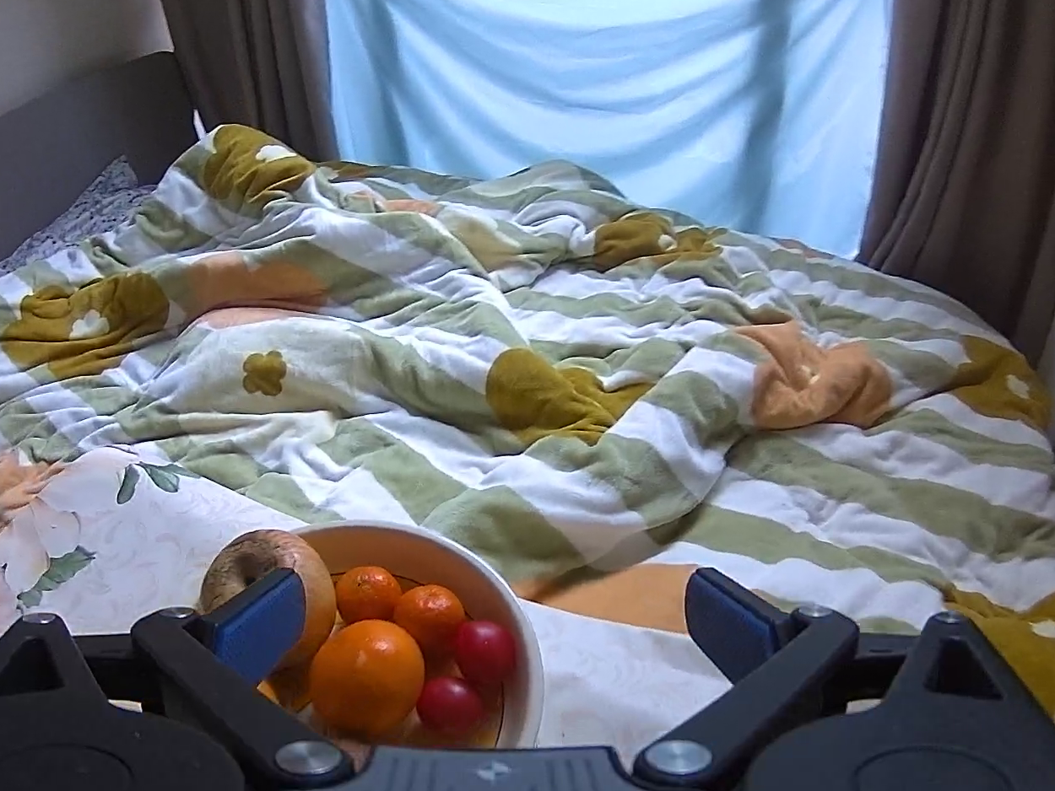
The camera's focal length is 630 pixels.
Any idea how far the red tomato at x=484, y=648 is from the bowl at x=419, y=556?
Answer:
7.4 centimetres.
Let's figure out how wide the red tomato at x=484, y=648 is.
Answer:
3.0 centimetres.
distance camera the red tomato at x=484, y=648
Answer:
28.6 centimetres.
I'd like the distance from the camera to the bowl.
Answer:
34.2 centimetres.
